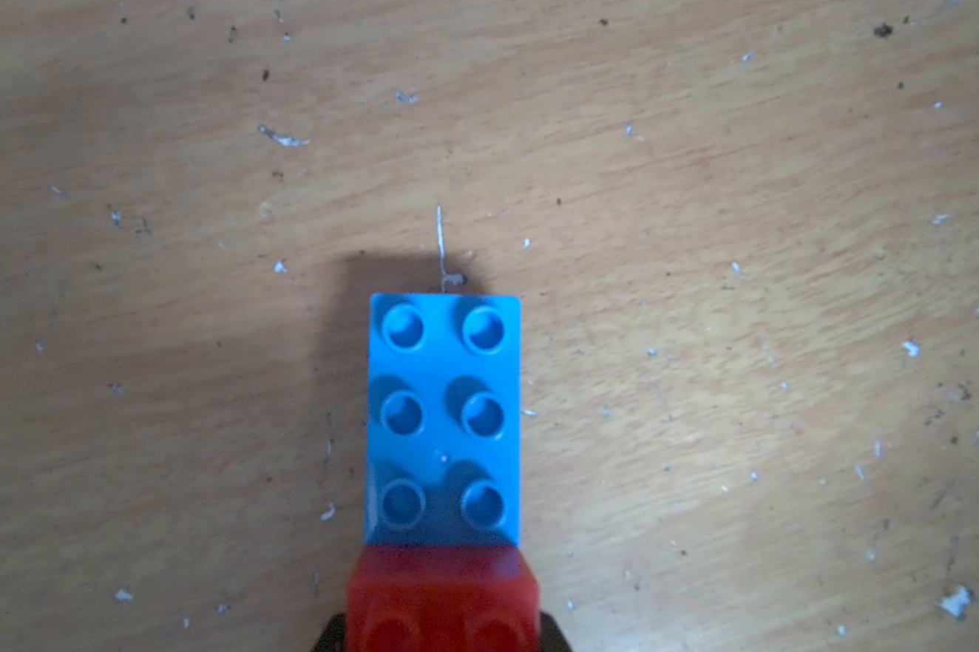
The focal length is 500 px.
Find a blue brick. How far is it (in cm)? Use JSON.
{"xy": [446, 342], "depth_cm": 9.4}
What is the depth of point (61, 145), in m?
0.120
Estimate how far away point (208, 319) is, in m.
0.118
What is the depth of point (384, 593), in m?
0.077
